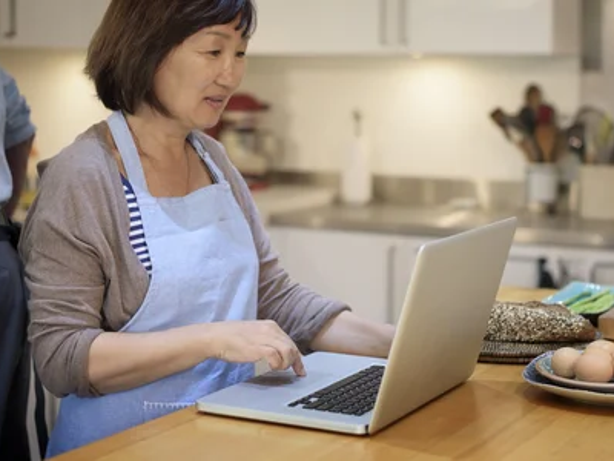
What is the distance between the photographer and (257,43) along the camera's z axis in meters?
4.27

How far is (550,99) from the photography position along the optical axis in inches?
167

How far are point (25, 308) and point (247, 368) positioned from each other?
1.89 ft

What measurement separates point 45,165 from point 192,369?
1.43ft

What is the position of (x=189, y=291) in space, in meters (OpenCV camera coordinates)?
(-0.19, 0.10, 2.10)

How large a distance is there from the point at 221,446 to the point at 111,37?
77 cm

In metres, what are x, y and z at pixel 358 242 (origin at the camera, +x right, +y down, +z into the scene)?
(0.16, 0.04, 4.05)

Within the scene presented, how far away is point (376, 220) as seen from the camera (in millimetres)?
4077

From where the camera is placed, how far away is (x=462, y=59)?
172 inches

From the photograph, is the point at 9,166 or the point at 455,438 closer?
the point at 455,438

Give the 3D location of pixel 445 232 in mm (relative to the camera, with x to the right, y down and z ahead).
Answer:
(428, 7, 3925)

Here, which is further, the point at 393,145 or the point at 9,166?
the point at 393,145

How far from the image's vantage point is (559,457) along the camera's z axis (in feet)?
5.32

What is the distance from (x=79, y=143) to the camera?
2.09 meters

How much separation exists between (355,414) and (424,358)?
0.40 feet

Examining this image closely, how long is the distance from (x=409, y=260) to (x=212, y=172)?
5.82 ft

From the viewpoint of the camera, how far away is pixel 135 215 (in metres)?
2.07

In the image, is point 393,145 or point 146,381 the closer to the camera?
point 146,381

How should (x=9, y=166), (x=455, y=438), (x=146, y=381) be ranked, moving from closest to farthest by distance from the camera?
(x=455, y=438) < (x=146, y=381) < (x=9, y=166)

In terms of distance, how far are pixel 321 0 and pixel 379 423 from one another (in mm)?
2612

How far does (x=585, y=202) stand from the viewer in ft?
13.6

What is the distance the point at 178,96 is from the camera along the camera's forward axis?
2.10 m

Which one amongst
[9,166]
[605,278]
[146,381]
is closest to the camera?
[146,381]
